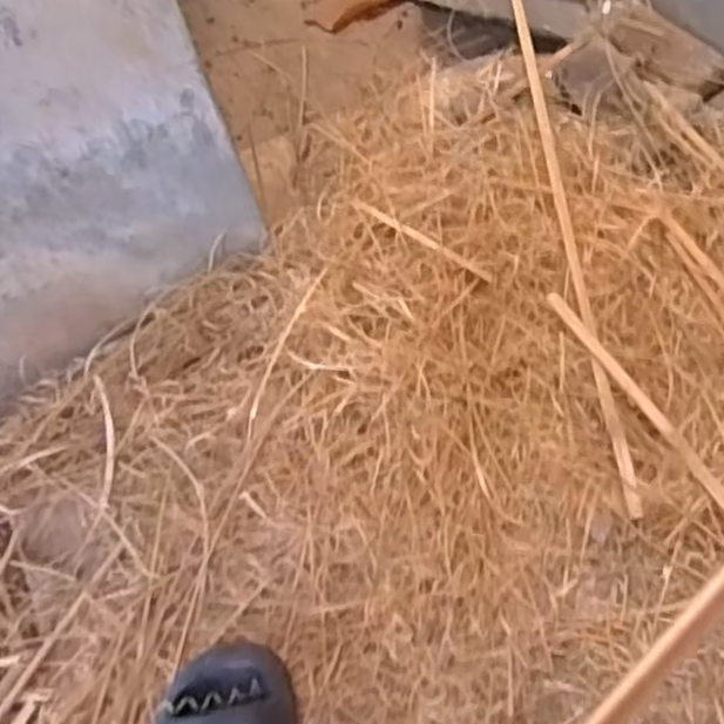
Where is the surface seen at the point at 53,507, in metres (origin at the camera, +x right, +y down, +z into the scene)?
(-0.310, 0.142, 0.967)

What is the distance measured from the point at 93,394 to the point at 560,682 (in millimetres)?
558

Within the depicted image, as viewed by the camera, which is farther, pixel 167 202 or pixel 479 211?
pixel 479 211

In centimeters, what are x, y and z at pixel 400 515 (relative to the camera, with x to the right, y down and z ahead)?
(4.5, 14.8, 87.4)

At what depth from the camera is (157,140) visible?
0.82 metres

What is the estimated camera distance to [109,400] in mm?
964

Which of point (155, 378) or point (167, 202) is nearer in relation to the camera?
point (167, 202)

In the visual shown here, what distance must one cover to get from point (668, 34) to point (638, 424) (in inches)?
24.17

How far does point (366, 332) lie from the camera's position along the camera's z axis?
95.4cm

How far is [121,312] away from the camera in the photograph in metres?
0.99

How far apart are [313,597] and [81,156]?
1.540 ft

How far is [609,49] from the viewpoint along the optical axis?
3.456 feet

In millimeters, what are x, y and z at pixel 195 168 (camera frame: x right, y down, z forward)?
(-162, -199, 868)

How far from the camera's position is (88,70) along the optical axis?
73.3 cm

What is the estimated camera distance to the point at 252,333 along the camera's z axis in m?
1.00

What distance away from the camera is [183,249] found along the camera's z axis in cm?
95.6

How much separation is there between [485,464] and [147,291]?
415 mm

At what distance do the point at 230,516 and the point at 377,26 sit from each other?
2.534 feet

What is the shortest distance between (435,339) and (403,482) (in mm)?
157

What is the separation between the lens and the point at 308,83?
1212 millimetres
